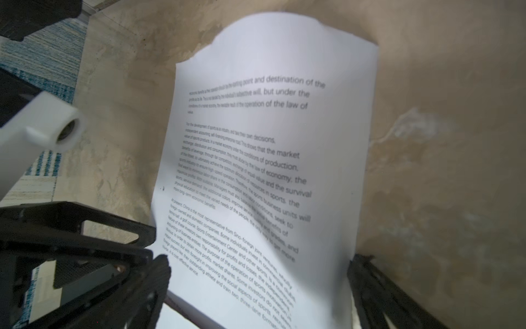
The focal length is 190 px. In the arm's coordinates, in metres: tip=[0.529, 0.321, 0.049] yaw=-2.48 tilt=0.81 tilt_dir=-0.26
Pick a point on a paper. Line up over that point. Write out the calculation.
Paper: pixel (260, 183)
Spot straight below the gripper: (283, 252)
Offset right in the image ≈ -0.017 m
Offset up in the image ≈ 0.042 m
Image right, in the arm's axes = (cos(yaw), sin(yaw)) = (cos(-2.48), sin(-2.48)) = (-0.789, -0.614)
Image up, in the arm's axes = (-sin(yaw), cos(yaw)) = (0.614, -0.789)
Move = offset right × image right + offset up × image up = -0.017 × (-0.789, -0.614) + 0.042 × (0.614, -0.789) = (0.039, -0.023) m
Goal = tip + move = (0.529, 0.321) + (0.039, -0.023) = (0.568, 0.298) m
Distance to move = √(0.039² + (-0.023)²) = 0.045 m
Lined up before the move (within 0.02 m)? 0.045 ≥ 0.02, so no
